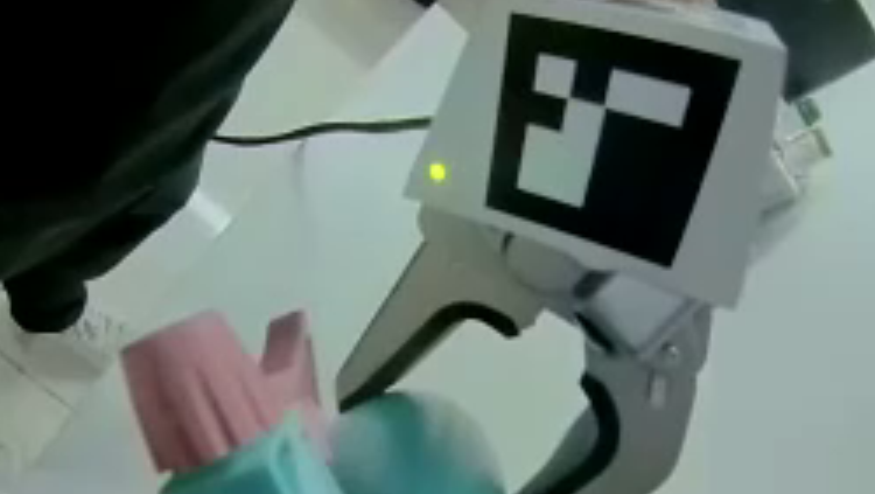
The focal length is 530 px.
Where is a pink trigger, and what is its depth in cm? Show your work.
Position in the image: (197, 394)
Edge pixels: (204, 312), (244, 443)
Apparent size = √((244 - 204)² + (443 - 312)²) = 137 px
Actual size ≈ 1.7 cm
Distance from the camera = focal length × actual size / apparent size = 530 × 1.7 / 137 = 6.6 cm
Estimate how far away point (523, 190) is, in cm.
13.0
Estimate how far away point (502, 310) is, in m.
0.180
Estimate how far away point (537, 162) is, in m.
0.125
